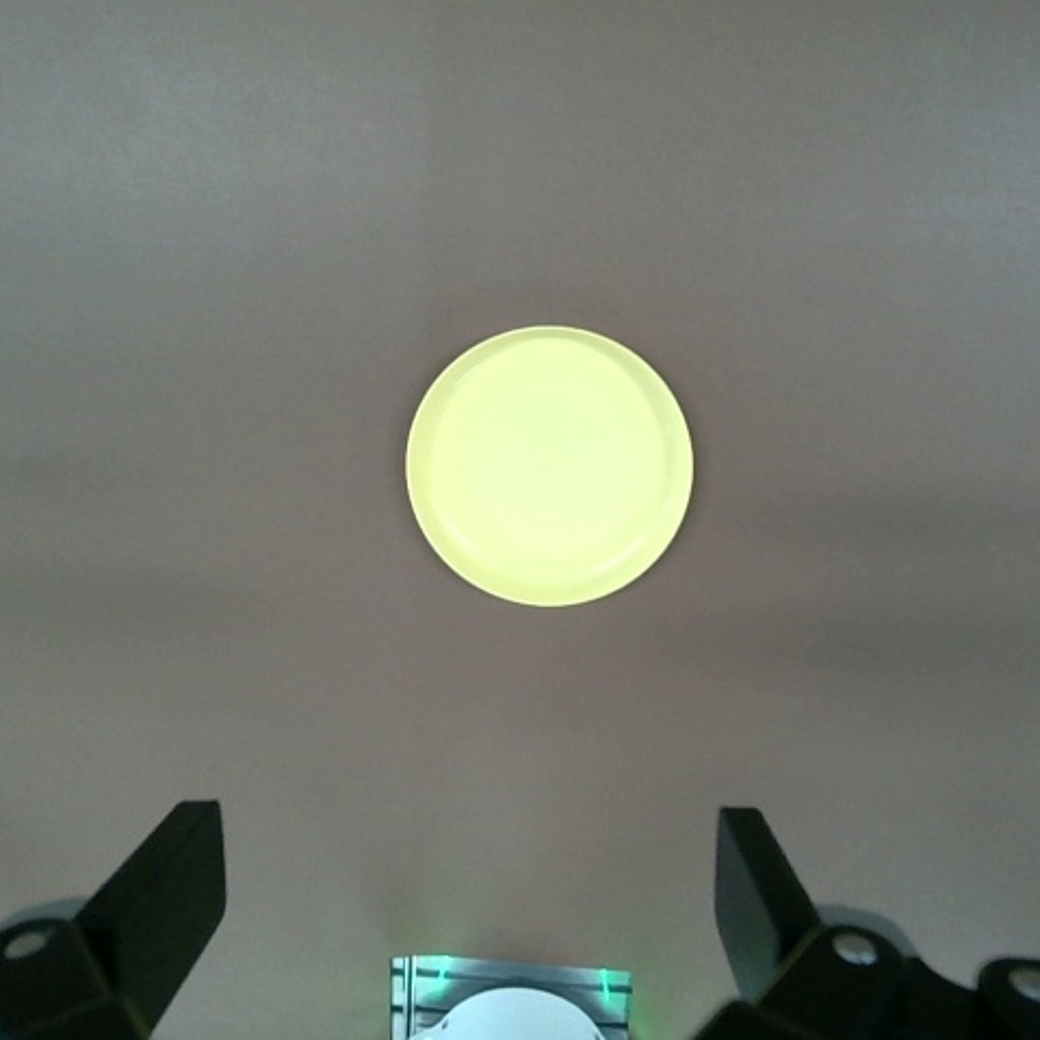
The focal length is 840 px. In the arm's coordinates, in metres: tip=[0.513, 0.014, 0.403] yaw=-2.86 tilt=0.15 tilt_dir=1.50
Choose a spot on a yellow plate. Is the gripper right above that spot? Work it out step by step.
Yellow plate: at (551, 449)
Spot straight below the gripper: (542, 457)
Offset right in the image ≈ 0.007 m
Offset up in the image ≈ 0.005 m
Image right, in the arm's axes = (cos(yaw), sin(yaw)) = (cos(-2.86), sin(-2.86)) = (-0.961, -0.278)
Image up, in the arm's axes = (-sin(yaw), cos(yaw)) = (0.278, -0.961)
Move = offset right × image right + offset up × image up = 0.007 × (-0.961, -0.278) + 0.005 × (0.278, -0.961) = (-0.005, -0.007) m
New position = tip + move = (0.513, 0.014) + (-0.005, -0.007) = (0.508, 0.007) m
Length of the move = √((-0.005)² + (-0.007)²) = 0.009 m
Lined up (within 0.02 m)? 0.009 < 0.02, so yes
